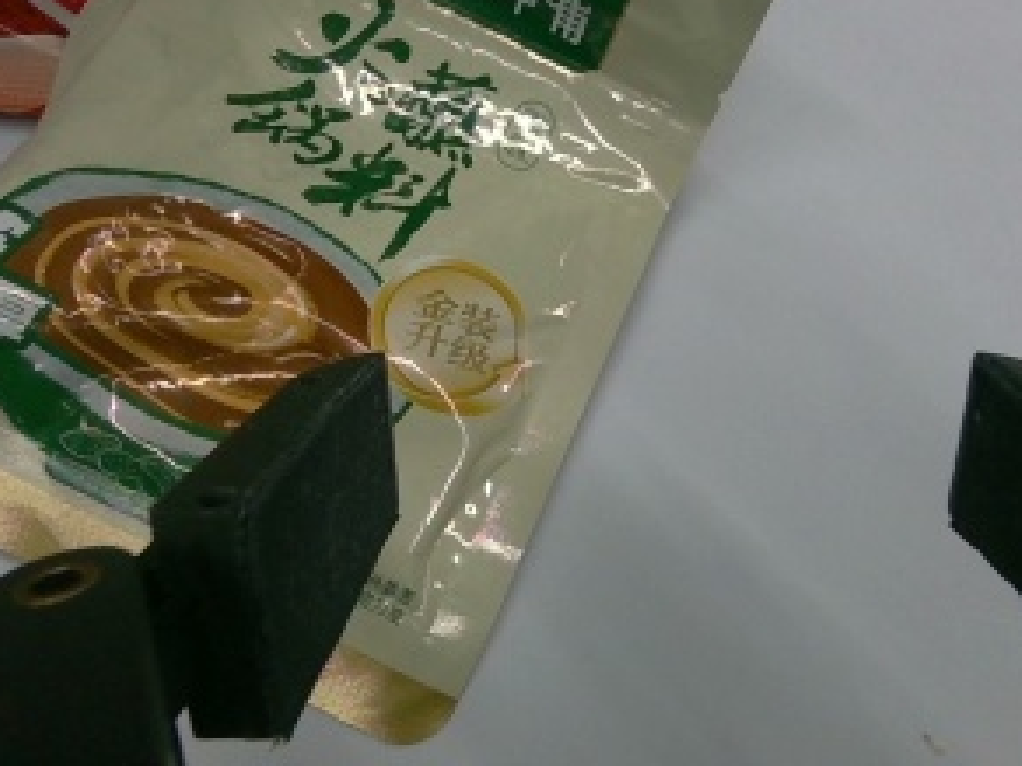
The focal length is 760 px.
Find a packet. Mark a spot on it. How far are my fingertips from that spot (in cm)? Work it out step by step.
Where the fingertips would meet: pixel (671, 389), depth ~ 11.2 cm
Packet: pixel (358, 155), depth ~ 15.1 cm
Forward = object depth - fingertip depth = 15.1 - 11.2 = 3.9 cm
Right of the fingertips ~ -5.9 cm
Down from the fingertips ~ -4.4 cm
Straight-line distance = sqrt(forward**2 + right**2 + down**2) = sqrt(3.9**2 + (-5.9)**2 + (-4.4)**2) = 8.3 cm
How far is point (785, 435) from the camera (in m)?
0.152
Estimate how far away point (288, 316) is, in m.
0.125
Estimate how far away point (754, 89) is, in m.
0.202
